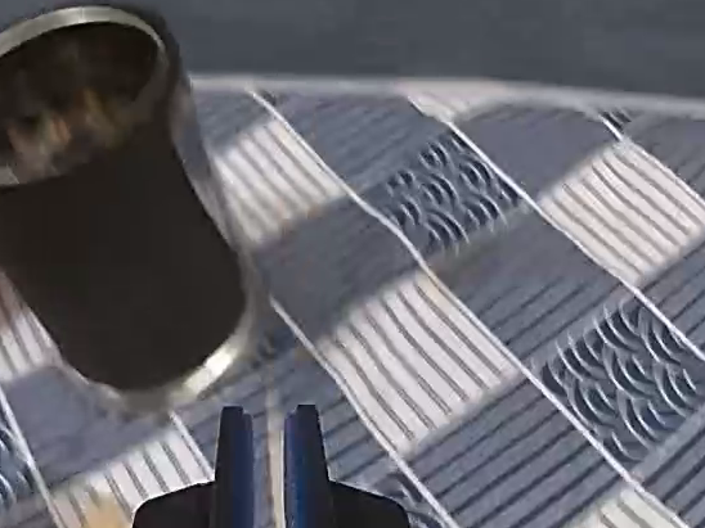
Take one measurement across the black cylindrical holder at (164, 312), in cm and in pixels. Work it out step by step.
Physical size ~ 19.0 cm
Edge pixels: (30, 19), (148, 404)
Apparent size = sqrt((148 - 30)**2 + (404 - 19)**2) = 403 px
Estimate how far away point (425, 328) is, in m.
0.384
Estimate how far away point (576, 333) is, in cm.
36.3
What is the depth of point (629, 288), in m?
0.371
